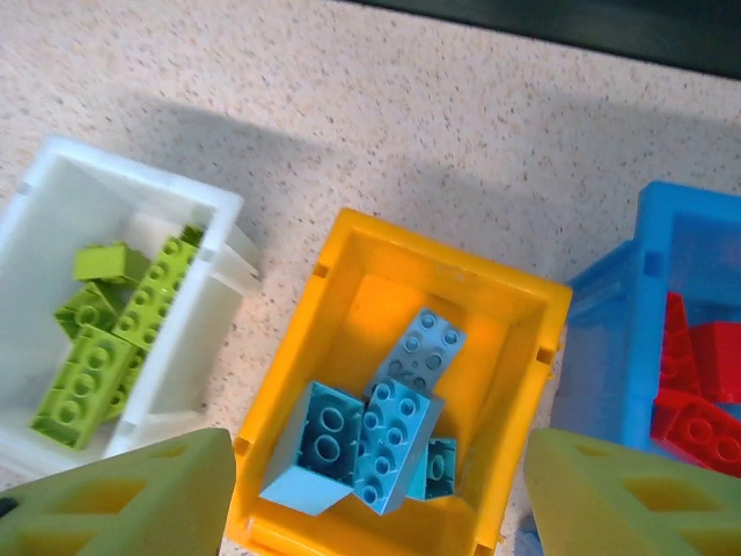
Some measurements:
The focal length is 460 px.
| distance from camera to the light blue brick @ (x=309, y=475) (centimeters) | 20 |
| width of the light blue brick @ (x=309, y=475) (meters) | 0.04 |
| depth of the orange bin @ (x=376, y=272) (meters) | 0.29 |
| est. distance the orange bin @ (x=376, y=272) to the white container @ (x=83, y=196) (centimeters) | 18 |
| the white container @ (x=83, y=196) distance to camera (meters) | 0.27 |
